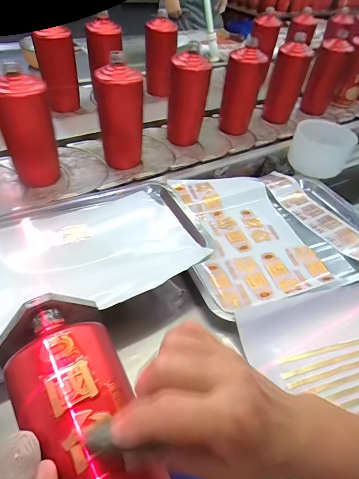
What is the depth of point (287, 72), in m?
0.746
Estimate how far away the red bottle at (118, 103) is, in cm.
58.1
